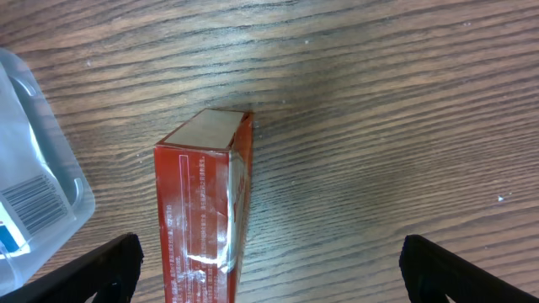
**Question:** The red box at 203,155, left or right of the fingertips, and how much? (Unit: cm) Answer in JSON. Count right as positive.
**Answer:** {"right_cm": -1.9}

